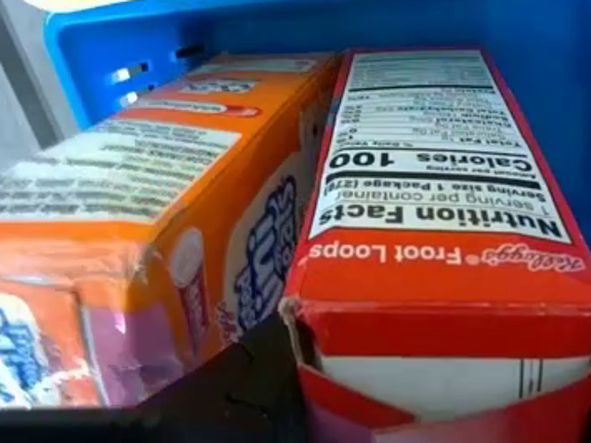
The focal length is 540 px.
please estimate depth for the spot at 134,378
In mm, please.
87mm.
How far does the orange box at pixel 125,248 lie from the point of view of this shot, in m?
0.081m.
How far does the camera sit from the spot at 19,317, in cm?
8.7cm.
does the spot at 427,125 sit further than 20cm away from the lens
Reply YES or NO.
NO.
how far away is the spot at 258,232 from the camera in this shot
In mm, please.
112mm.
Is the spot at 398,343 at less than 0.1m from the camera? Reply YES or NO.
YES.
